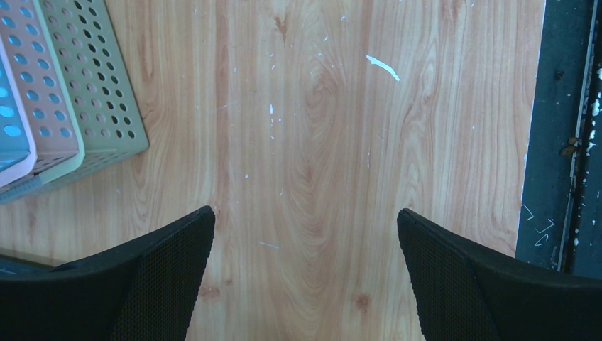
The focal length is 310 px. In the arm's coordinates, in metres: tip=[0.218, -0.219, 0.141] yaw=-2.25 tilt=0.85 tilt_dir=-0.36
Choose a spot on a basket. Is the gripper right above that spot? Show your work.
Basket: at (76, 28)
Spot straight below the gripper: (356, 184)
Offset right in the picture ≈ -0.256 m
Offset up in the picture ≈ 0.140 m
Picture right, in the arm's axes = (cos(yaw), sin(yaw)) = (cos(-2.25), sin(-2.25)) = (-0.628, -0.778)
Picture up, in the arm's axes = (-sin(yaw), cos(yaw)) = (0.778, -0.628)
Move = offset right · picture right + offset up · picture up = -0.256 · (-0.628, -0.778) + 0.140 · (0.778, -0.628) = (0.270, 0.111) m
Goal = tip + move = (0.218, -0.219) + (0.270, 0.111) = (0.488, -0.108) m
Length of the move = √(0.270² + 0.111²) = 0.292 m
Lined up (within 0.02 m)? 0.292 ≥ 0.02, so no
